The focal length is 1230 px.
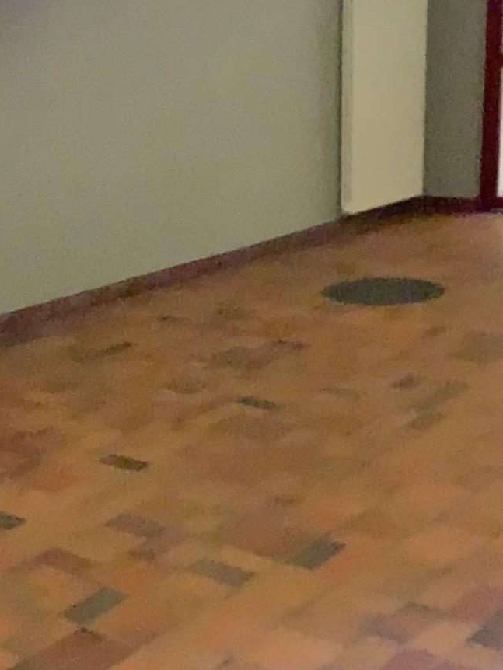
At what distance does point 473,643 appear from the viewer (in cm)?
303

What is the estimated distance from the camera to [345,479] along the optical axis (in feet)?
13.4

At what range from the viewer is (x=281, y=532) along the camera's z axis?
3680mm

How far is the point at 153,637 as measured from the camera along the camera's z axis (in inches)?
121

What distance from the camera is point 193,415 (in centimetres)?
475

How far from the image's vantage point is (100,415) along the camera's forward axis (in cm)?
477

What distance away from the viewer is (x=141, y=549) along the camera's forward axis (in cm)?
356

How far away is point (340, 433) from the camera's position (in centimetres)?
454
